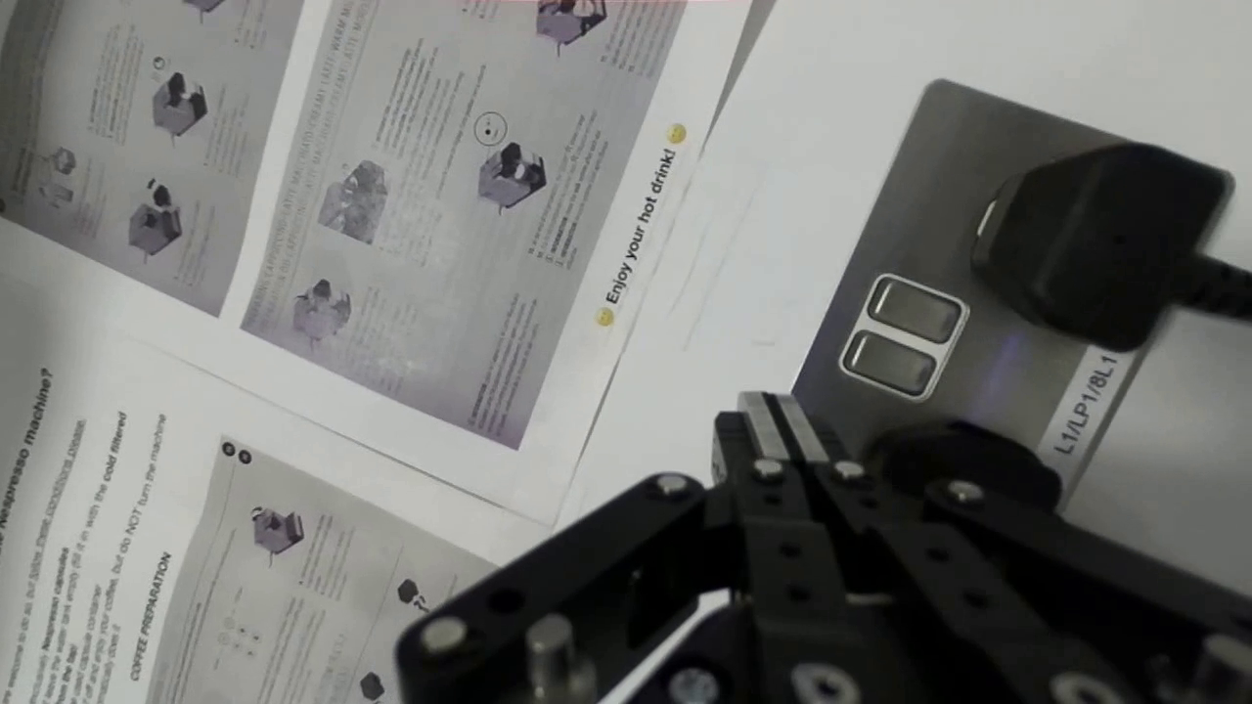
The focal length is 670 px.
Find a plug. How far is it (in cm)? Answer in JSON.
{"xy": [1101, 243], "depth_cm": 17.0}
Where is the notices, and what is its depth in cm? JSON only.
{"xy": [470, 243], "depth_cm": 22.9}
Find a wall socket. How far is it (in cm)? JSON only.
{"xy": [1006, 357], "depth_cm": 20.2}
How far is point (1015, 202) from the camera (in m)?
0.18
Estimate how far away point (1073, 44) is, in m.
0.19
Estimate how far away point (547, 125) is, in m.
0.22
